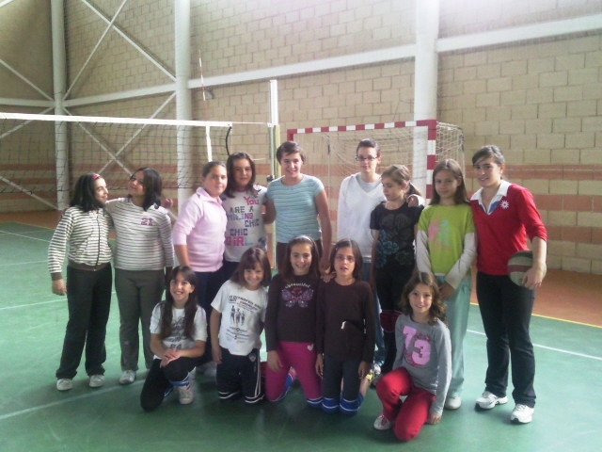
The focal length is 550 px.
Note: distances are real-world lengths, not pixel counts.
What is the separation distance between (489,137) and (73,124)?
443 inches

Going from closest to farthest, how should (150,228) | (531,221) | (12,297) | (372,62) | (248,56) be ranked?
1. (531,221)
2. (150,228)
3. (12,297)
4. (372,62)
5. (248,56)

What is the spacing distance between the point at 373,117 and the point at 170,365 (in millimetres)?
6058

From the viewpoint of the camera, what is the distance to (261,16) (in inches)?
384

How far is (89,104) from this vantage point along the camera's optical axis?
14.2m

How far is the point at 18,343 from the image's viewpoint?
4367 millimetres

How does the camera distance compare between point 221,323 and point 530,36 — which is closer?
point 221,323

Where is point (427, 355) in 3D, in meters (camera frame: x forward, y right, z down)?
(2.95, 0.68, 0.69)

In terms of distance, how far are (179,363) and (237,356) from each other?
336 mm

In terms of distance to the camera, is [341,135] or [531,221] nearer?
[531,221]

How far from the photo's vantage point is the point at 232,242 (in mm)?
3625

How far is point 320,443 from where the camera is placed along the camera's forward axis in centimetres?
279

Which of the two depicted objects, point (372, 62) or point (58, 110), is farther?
point (58, 110)

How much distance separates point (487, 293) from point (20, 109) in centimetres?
1440

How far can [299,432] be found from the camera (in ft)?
9.50

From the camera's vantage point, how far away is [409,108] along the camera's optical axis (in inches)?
313

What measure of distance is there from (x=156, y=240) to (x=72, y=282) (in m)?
0.55

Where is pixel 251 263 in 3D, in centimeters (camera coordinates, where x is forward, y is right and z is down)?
(322, -29, 22)

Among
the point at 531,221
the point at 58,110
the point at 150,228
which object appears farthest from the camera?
the point at 58,110

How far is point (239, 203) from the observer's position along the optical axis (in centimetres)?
360

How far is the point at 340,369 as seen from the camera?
3.07 m

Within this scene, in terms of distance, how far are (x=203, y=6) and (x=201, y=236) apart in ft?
28.5

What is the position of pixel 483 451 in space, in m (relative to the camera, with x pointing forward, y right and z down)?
(2.70, 0.89, 1.10)
